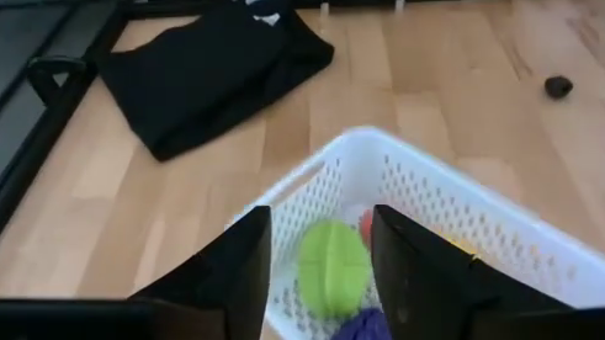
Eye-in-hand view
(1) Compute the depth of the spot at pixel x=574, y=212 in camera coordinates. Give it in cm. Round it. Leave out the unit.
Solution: 34
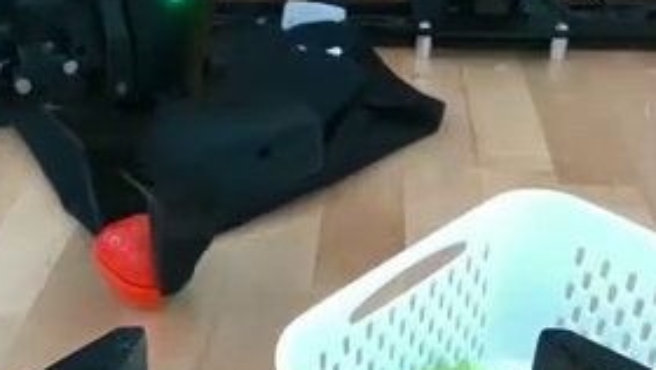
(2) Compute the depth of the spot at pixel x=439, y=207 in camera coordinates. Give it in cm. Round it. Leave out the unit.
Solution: 45
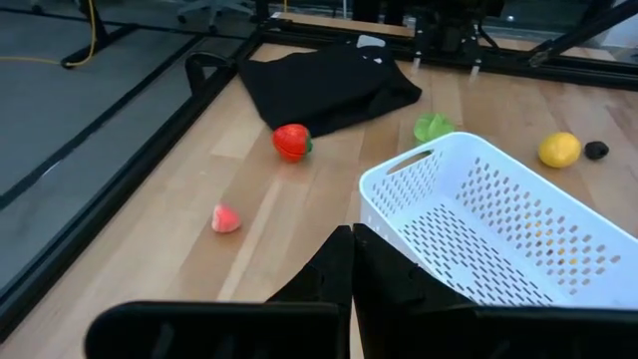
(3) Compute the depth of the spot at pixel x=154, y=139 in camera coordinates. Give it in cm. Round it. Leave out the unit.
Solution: 40
